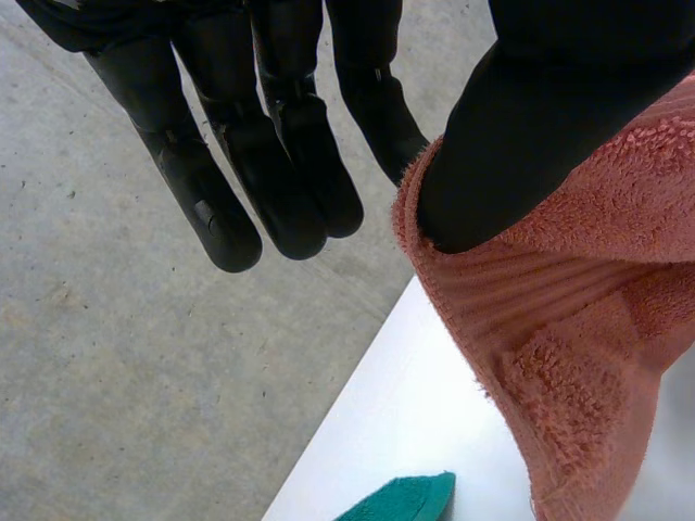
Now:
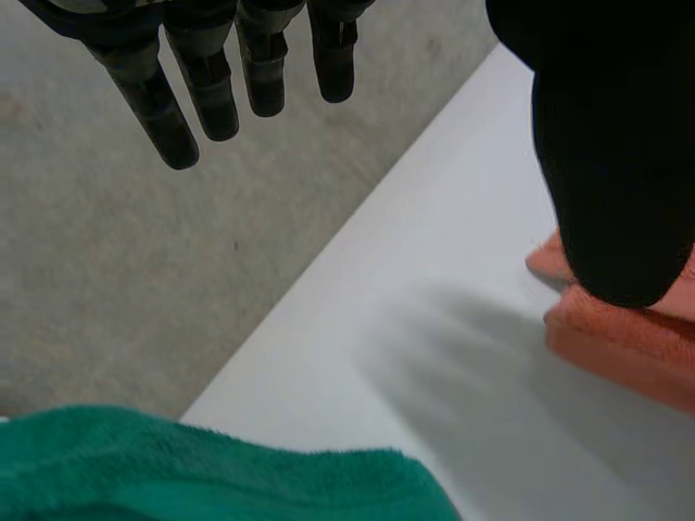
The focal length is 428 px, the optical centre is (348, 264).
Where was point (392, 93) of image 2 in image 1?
[387, 239]
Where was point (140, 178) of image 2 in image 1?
[174, 341]
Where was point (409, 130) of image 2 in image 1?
[407, 268]
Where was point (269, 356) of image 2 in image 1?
[310, 504]
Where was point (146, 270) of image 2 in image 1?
[179, 430]
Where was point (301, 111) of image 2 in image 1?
[312, 264]
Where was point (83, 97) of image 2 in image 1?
[124, 276]
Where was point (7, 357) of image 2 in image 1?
out of view
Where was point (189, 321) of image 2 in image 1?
[222, 478]
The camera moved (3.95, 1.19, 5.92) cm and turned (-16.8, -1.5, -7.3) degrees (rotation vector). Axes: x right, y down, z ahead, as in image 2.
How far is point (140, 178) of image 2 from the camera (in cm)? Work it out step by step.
Same point in image 1: (174, 341)
Lens distortion: small
Corrected for the turn = (174, 341) rotated by (16.8, 1.5, 7.3) degrees = (187, 193)
Disparity in x = 187 - 140 = 47 px
Pixels from centre = 187 - 348 = -161 px
Depth = (focal length * move right - pixels from centre * move ahead) / disparity = (428 * 3.95 - (-161) * 5.92) / 47 = (1690.6 - (-953.12)) / 47 = 2643.72 / 47 = 56.2 cm
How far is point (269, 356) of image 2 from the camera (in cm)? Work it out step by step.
Same point in image 1: (310, 504)
Lens distortion: small
Corrected for the turn = (310, 504) rotated by (16.8, 1.5, 7.3) degrees = (305, 354)
Disparity in x = 305 - 269 = 36 px
Pixels from centre = 305 - 348 = -43 px
Depth = (focal length * move right - pixels from centre * move ahead) / disparity = (428 * 3.95 - (-43) * 5.92) / 36 = (1690.6 - (-254.56)) / 36 = 1945.16 / 36 = 54.0 cm
